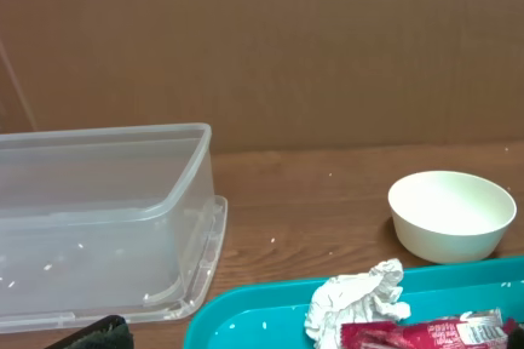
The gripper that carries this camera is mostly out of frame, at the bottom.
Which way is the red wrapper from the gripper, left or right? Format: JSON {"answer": "right"}
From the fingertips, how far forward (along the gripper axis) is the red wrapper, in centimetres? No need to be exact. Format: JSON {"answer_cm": 13}
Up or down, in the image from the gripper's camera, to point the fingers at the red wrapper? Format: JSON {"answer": "down"}
